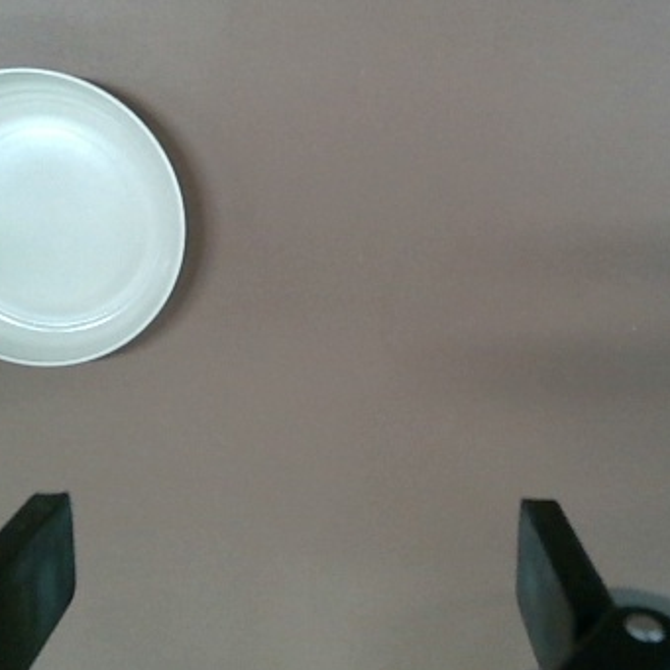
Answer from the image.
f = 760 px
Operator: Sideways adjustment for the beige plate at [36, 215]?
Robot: Left 201 mm.
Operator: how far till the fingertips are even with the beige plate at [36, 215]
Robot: Roughly 360 mm.
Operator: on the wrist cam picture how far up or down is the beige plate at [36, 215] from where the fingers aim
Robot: Up 35 mm.
